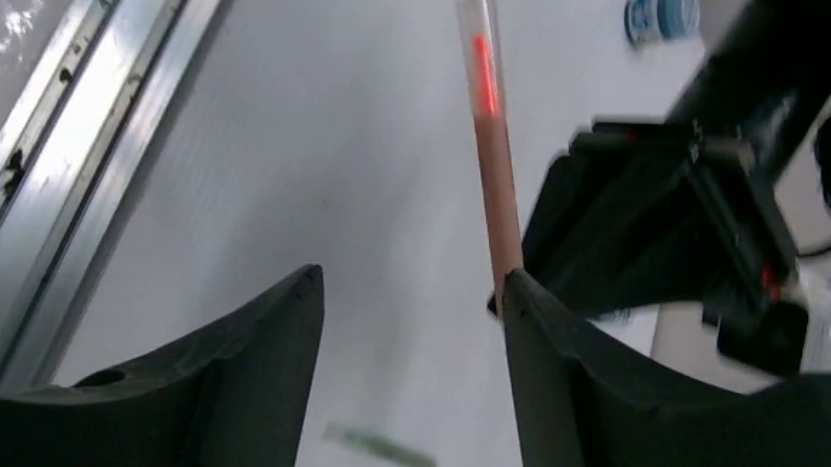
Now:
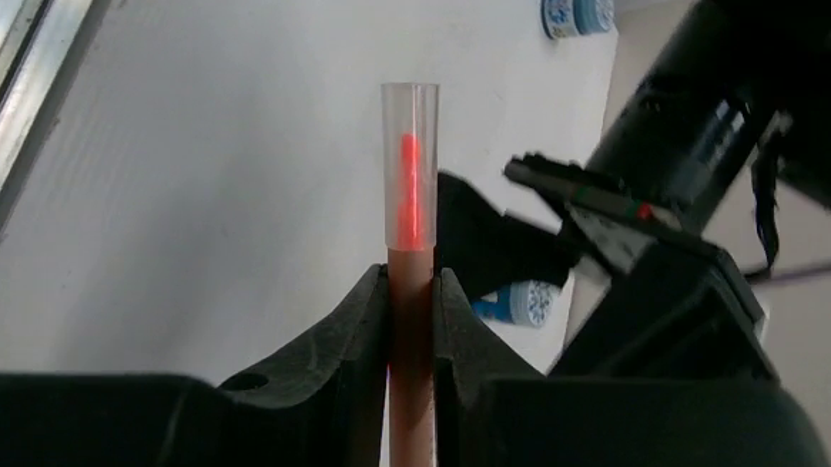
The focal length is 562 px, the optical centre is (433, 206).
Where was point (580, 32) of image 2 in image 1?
[665, 37]
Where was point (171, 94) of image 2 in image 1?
[285, 76]
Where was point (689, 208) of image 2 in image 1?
moved
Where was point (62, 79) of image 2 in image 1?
[198, 57]
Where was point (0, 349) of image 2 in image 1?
[141, 287]
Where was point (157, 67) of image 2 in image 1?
[274, 51]
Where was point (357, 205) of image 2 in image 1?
[445, 192]
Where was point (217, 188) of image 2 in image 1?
[321, 163]
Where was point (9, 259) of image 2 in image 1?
[151, 209]
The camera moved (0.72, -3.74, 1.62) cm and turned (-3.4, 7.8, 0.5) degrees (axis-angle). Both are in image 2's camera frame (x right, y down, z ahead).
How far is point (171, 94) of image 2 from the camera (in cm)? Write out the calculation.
In image 1: (285, 76)
Lens distortion: small
With the camera's turn undone = (285, 76) rotated by (3.4, -7.8, -0.5) degrees = (195, 35)
Disparity in y = 35 - 94 = -59 px
Pixels from centre = 35 - 206 = -171 px
Depth = (focal length × move down - pixels from centre × move ahead) / disparity = (562 × (-3.74) - (-171) × 1.62) / (-59) = (-2101.88 - (-277.02)) / (-59) = -1824.86 / (-59) = 30.9 cm
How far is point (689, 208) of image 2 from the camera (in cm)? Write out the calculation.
In image 1: it moved, so can't triangulate
Depth by eye ≈ 21.5 cm
